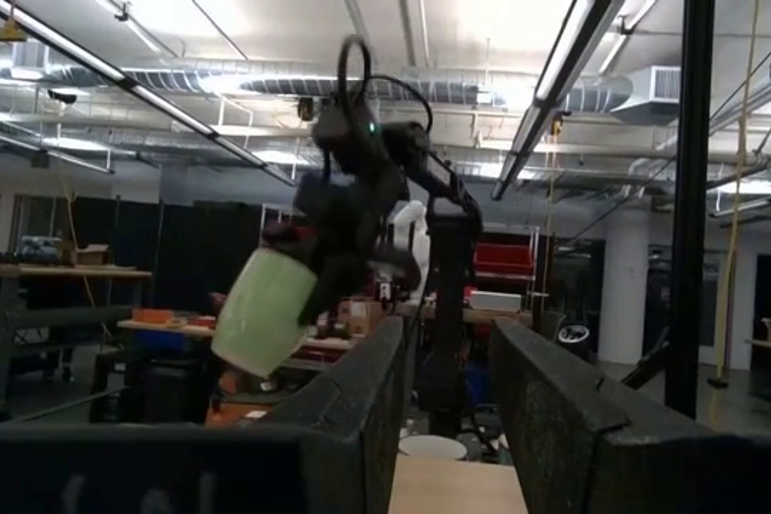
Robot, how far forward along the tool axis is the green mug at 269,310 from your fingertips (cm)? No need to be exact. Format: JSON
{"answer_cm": 31}
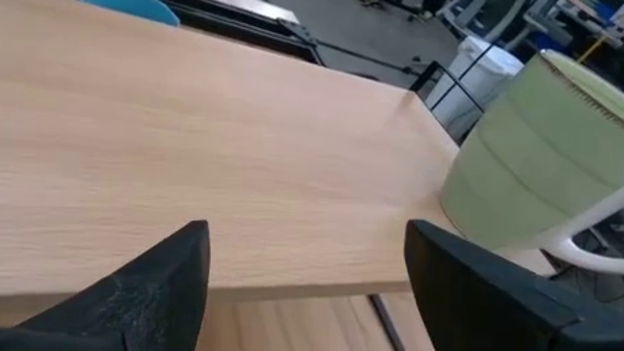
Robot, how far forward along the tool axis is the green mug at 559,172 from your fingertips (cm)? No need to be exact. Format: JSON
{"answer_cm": 11}
